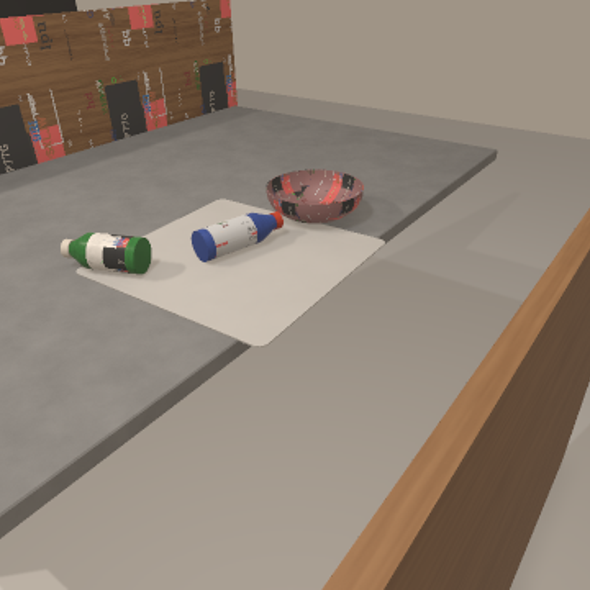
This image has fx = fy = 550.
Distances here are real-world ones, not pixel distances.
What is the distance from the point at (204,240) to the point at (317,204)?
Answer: 29.8 cm
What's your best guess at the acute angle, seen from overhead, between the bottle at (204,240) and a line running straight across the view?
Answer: 39°
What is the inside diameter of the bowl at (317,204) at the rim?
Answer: 17.7 cm
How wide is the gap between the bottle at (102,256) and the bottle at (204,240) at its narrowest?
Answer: 6.5 cm
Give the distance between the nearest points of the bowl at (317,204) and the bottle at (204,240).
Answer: 1.4 cm
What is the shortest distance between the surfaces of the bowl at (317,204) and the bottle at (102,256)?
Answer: 23.6 cm
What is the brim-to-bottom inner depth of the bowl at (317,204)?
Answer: 5.1 cm
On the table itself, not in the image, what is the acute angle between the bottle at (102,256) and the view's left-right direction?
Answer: 14°
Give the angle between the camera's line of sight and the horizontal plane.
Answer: 32°
